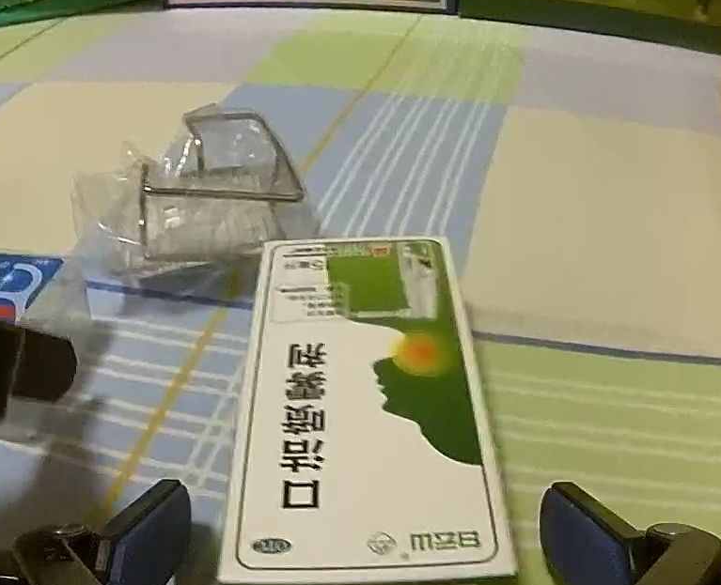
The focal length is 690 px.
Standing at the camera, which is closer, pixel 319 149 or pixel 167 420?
pixel 167 420

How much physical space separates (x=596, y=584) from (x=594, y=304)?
0.131 m

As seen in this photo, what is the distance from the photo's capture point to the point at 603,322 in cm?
21.5

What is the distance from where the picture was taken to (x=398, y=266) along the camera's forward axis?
170 mm

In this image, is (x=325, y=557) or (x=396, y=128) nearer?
(x=325, y=557)

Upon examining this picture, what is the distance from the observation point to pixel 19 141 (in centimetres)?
33.0

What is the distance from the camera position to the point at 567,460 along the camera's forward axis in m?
0.174

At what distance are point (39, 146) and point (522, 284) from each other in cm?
24.4

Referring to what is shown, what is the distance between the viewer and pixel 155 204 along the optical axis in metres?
0.231

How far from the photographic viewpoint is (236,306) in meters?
0.226

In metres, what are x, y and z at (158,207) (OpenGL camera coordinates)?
(-0.068, 0.029, -0.231)

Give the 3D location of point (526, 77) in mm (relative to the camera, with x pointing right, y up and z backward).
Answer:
(92, 120, -371)

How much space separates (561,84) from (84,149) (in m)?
0.251

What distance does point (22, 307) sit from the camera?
0.177 m

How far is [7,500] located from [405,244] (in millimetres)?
125

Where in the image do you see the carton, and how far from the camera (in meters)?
(368, 418), 0.133 meters

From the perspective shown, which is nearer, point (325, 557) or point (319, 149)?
point (325, 557)

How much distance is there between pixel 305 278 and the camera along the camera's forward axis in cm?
16.7
